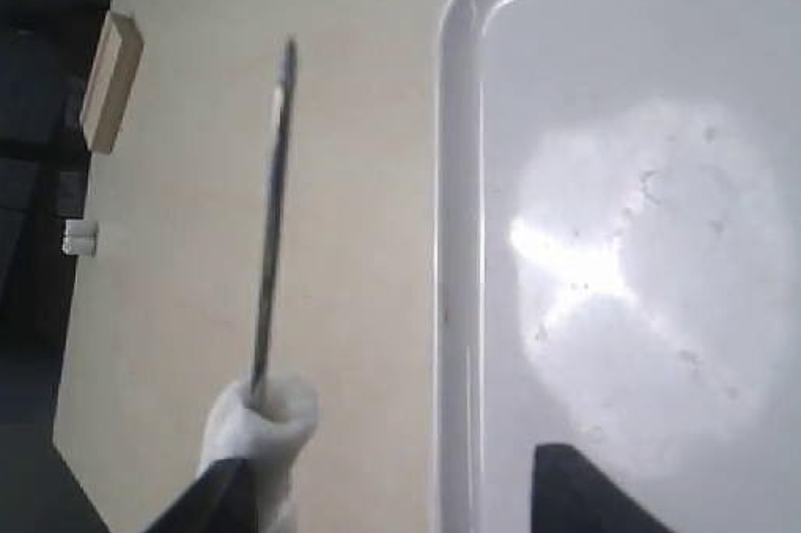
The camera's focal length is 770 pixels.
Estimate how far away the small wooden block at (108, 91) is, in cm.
66.4
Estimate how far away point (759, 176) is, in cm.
20.4
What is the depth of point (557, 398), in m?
0.254
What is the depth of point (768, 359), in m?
0.198
